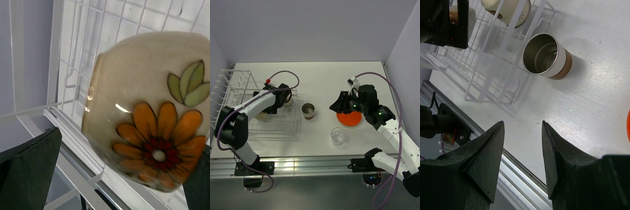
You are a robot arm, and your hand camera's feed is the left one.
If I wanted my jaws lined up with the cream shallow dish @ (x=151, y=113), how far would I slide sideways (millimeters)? 18 millimeters right
